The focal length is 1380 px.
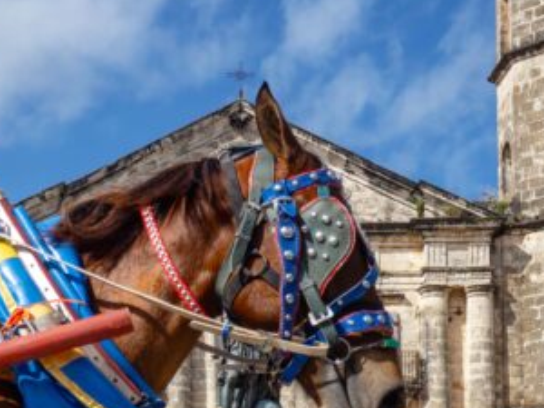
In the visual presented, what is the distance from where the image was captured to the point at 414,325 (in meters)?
32.4

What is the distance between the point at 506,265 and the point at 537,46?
203 inches

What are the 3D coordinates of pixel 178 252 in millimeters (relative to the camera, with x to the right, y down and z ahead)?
(-269, 141, 3961)

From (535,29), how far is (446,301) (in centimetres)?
667

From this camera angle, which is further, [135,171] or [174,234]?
[135,171]

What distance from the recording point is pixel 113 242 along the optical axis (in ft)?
13.1

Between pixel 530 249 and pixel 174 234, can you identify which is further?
pixel 530 249

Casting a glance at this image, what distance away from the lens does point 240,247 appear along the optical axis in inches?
153

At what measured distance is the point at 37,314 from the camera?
360cm

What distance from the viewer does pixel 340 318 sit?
383cm

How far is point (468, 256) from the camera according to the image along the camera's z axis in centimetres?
3236

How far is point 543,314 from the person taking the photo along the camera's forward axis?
31672mm

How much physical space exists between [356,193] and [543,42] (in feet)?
18.7

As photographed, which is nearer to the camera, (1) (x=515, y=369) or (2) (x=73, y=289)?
(2) (x=73, y=289)

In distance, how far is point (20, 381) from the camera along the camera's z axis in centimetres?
354

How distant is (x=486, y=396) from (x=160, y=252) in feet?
93.1

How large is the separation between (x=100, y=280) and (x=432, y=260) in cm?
2915

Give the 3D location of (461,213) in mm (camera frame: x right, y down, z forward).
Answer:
(4460, 216, 32679)

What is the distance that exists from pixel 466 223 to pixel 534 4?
5385 millimetres

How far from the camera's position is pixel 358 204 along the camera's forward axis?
33628mm

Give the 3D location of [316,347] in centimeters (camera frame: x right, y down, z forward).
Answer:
(12, 39, 376)
